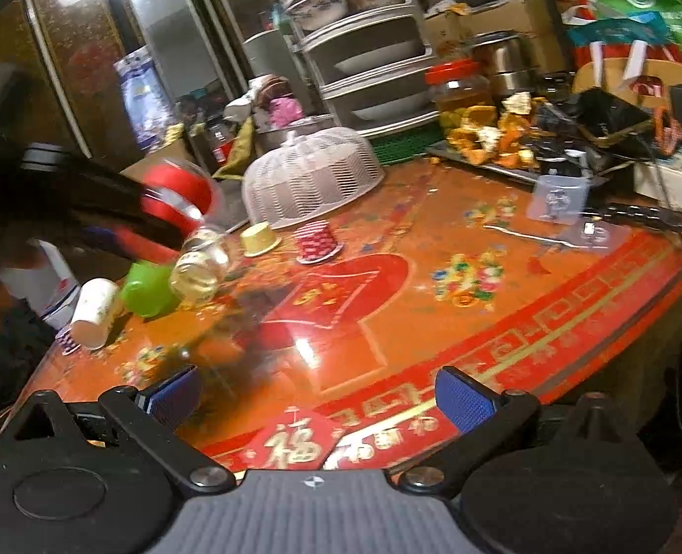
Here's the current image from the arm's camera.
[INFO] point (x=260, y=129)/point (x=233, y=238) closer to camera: Point (x=233, y=238)
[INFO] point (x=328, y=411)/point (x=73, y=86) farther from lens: Point (x=73, y=86)
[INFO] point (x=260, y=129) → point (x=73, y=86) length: 34 inches
